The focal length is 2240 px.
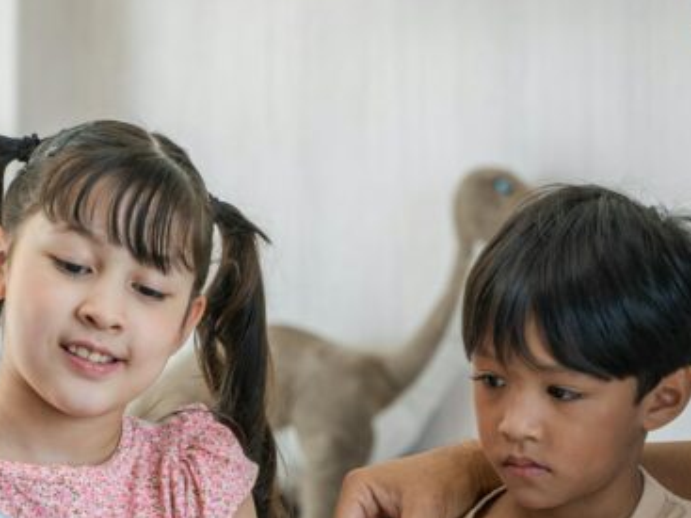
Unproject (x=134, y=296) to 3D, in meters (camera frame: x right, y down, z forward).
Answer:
(-0.17, 0.03, 1.81)

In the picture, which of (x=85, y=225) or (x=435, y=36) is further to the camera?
(x=435, y=36)

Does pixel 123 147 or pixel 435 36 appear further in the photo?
pixel 435 36

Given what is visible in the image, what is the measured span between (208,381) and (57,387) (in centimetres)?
23

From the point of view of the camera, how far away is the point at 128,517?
182 cm

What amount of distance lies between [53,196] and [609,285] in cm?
46

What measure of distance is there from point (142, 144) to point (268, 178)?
5.05 ft

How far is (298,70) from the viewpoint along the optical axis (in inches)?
133

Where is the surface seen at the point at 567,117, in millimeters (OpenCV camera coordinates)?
(310, -198, 3157)

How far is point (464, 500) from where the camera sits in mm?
1800

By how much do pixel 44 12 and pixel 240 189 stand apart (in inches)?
16.1

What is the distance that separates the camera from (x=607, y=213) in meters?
1.78

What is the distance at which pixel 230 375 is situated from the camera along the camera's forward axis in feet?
6.47

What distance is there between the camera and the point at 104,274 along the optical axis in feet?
5.91

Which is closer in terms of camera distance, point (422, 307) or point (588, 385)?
point (588, 385)

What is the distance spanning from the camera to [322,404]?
313 centimetres

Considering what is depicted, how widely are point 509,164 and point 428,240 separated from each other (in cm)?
17

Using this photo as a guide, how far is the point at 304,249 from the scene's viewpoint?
11.1 feet

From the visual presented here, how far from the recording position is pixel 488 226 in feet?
10.2

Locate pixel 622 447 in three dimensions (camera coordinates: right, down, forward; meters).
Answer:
(0.21, 0.15, 1.76)

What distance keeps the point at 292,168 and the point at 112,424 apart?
1.55 meters
